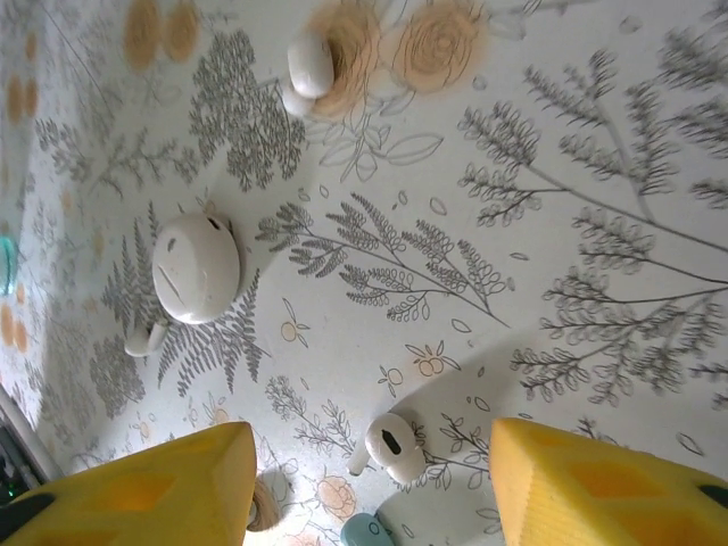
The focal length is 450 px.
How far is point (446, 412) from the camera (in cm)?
13.9
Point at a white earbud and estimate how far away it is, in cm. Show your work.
Position in the image: (390, 444)
Edge pixels: (386, 469), (396, 415)
Span in pixels = sqrt((396 - 386)^2 + (469 - 415)^2) = 55 px
Physical span ≈ 1.7 cm
Distance = focal length * physical span / span in pixels = 450 * 1.7 / 55 = 13.9 cm
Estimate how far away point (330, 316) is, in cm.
16.6
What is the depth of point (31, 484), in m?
0.38
